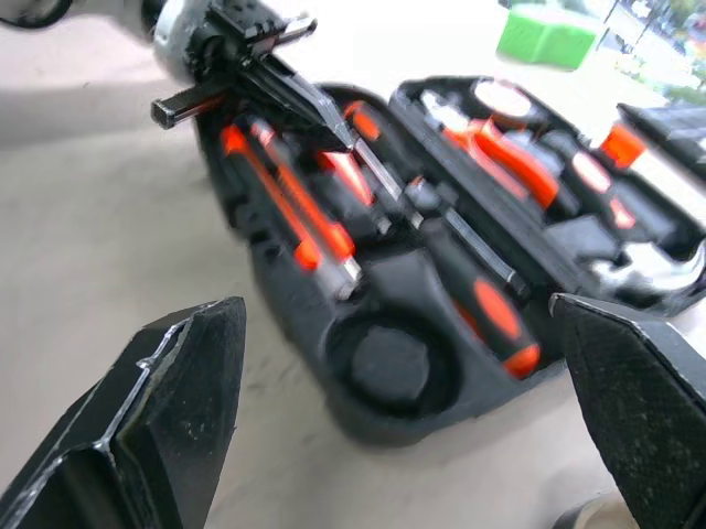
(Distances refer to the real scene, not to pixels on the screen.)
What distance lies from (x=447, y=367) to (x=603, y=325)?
0.384 ft

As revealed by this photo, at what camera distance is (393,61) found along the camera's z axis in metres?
0.443

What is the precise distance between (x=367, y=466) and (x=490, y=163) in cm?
21.4

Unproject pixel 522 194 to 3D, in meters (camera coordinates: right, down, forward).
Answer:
(0.112, -0.048, 0.283)

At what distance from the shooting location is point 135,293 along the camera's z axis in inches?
8.40

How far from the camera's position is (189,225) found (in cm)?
24.8

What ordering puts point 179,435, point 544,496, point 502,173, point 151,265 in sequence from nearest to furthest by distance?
point 179,435
point 544,496
point 151,265
point 502,173

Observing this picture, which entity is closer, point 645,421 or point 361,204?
point 645,421

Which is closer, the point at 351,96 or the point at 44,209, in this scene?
the point at 44,209

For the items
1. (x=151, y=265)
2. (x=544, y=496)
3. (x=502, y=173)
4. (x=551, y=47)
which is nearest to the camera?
(x=544, y=496)

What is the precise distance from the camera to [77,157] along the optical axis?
10.69 inches

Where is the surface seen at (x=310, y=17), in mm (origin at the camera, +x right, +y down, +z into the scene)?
(-24, -156, 269)

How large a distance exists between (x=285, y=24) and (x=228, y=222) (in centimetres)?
11.7

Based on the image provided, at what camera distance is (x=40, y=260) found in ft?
0.711

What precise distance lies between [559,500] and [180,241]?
0.220 meters

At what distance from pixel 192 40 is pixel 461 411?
0.232 metres

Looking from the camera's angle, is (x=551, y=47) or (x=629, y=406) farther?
(x=551, y=47)

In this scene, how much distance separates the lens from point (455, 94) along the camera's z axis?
353 mm

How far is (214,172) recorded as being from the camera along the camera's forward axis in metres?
0.243

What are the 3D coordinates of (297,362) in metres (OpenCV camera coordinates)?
(-0.024, 0.044, 0.204)

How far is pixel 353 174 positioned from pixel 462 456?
0.163 meters

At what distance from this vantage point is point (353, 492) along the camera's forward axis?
17.1cm

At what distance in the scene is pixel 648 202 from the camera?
0.300 meters
